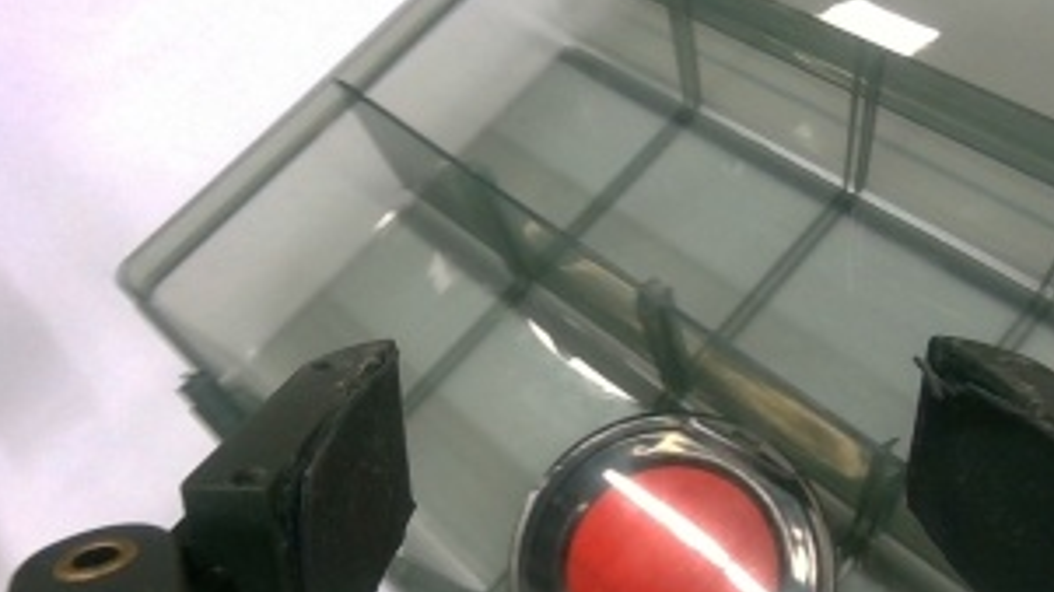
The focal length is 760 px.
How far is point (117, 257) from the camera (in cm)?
22.4
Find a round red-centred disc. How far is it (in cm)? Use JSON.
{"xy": [674, 527], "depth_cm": 14.6}
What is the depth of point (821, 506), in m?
0.146
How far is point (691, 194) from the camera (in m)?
0.187
